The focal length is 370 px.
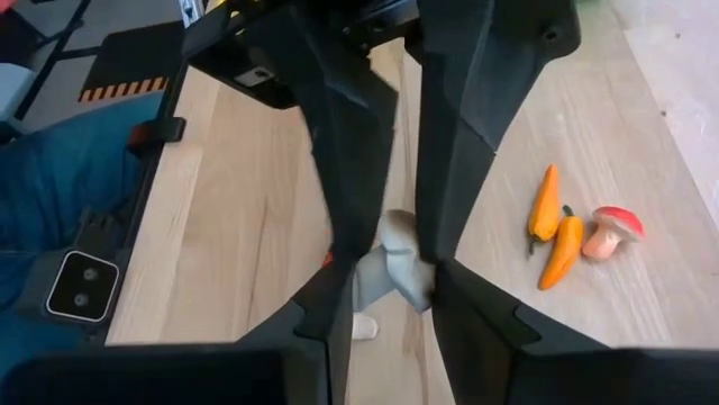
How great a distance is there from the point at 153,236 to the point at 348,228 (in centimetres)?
25.5

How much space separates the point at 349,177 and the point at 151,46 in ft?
7.304

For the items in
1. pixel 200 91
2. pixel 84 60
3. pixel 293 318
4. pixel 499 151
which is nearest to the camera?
pixel 293 318

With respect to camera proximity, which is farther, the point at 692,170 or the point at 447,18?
the point at 692,170

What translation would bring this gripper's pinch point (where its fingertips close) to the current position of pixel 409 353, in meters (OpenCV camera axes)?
(0.019, 0.074, 0.116)

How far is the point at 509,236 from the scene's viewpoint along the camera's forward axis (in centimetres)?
24.8

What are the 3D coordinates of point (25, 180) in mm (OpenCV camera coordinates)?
(-577, -42, 618)

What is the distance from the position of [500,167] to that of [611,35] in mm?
166

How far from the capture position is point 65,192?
2.046 feet

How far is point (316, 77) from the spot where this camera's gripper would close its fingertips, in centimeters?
6.4

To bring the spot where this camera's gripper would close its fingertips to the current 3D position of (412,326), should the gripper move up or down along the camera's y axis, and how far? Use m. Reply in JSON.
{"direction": "down", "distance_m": 0.059}

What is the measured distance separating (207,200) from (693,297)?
343 millimetres

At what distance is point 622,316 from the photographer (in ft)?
0.703

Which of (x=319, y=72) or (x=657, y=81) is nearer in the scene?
(x=319, y=72)

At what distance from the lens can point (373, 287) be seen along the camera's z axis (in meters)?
0.102

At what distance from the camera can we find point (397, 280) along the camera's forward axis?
0.319 feet

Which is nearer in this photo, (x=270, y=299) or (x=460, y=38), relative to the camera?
(x=460, y=38)

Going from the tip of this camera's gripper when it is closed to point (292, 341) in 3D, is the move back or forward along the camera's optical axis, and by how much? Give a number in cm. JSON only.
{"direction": "back", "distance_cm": 5.1}

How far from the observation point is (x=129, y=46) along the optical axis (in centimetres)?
190.4

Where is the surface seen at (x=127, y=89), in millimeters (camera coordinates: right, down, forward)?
(-1131, -556, 1742)

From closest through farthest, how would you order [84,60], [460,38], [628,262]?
1. [460,38]
2. [628,262]
3. [84,60]

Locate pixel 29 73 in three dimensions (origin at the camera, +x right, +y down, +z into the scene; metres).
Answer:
(-0.522, -0.206, 0.568)

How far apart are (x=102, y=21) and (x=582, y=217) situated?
268.4cm

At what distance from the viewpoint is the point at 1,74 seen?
1.802ft

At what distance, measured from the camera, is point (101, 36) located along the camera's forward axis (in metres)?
2.011

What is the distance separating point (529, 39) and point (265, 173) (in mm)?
242

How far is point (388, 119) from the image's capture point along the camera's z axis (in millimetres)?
137
